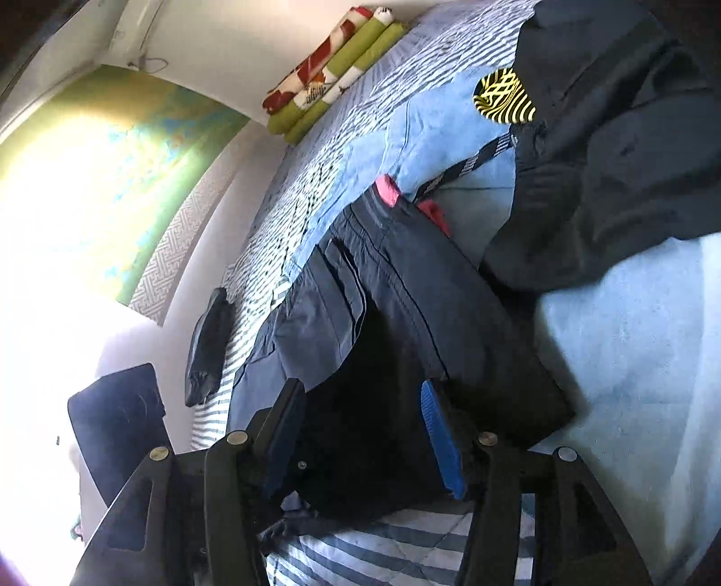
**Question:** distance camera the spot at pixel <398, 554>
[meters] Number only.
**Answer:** 0.116

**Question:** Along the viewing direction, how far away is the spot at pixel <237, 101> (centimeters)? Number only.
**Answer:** 132.0

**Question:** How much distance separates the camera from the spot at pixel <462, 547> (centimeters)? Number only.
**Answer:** 9.4

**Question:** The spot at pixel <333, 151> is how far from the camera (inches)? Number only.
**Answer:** 20.2

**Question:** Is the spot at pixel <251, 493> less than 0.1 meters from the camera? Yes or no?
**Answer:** yes

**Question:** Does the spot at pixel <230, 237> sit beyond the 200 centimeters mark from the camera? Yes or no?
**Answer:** no

